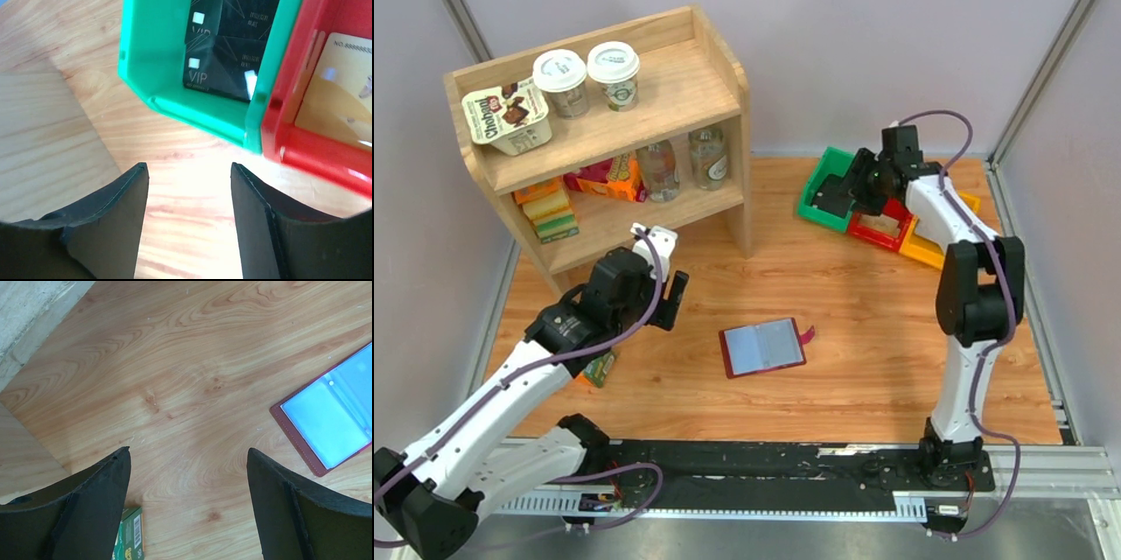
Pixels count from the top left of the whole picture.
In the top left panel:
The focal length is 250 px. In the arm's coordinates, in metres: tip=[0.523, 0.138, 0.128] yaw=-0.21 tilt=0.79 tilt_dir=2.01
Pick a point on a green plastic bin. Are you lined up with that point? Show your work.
Green plastic bin: at (149, 58)
Going straight down, the gripper lands at: (227, 139)
Offset right in the image ≈ -0.064 m
Offset up in the image ≈ 0.066 m
Image right, in the arm's axes = (cos(yaw), sin(yaw)) = (cos(-0.21), sin(-0.21)) = (0.978, -0.208)
Image up, in the arm's axes = (-sin(yaw), cos(yaw)) = (0.208, 0.978)
Move = offset right × image right + offset up × image up = -0.064 × (0.978, -0.208) + 0.066 × (0.208, 0.978) = (-0.049, 0.078) m
New position = tip + move = (0.523, 0.138) + (-0.049, 0.078) = (0.474, 0.216) m
Distance to move = √((-0.049)² + 0.078²) = 0.092 m
Lined up (within 0.02 m)? 0.092 ≥ 0.02, so no
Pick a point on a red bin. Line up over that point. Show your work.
Red bin: at (352, 168)
Going straight down, the gripper lands at: (227, 139)
Offset right in the image ≈ 0.090 m
Offset up in the image ≈ -0.008 m
Image right, in the arm's axes = (cos(yaw), sin(yaw)) = (cos(-0.21), sin(-0.21)) = (0.978, -0.208)
Image up, in the arm's axes = (-sin(yaw), cos(yaw)) = (0.208, 0.978)
Move = offset right × image right + offset up × image up = 0.090 × (0.978, -0.208) + (-0.008) × (0.208, 0.978) = (0.086, -0.027) m
New position = tip + move = (0.523, 0.138) + (0.086, -0.027) = (0.609, 0.111) m
Distance to move = √(0.086² + (-0.027)²) = 0.090 m
Lined up already (within 0.02 m)? 0.090 ≥ 0.02, so no
